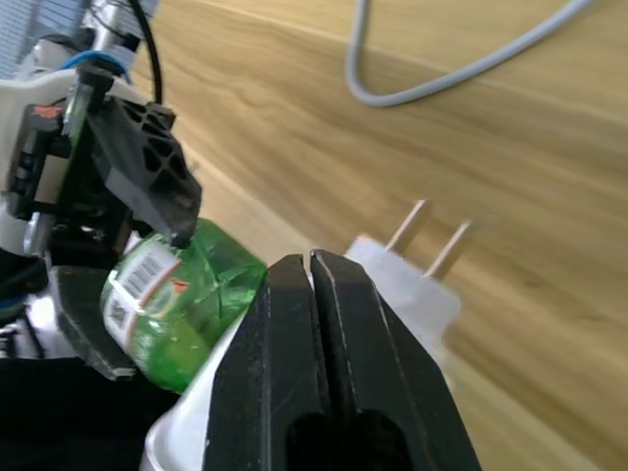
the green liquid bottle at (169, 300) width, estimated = 4.1 cm.
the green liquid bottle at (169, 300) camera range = 14.5 cm.
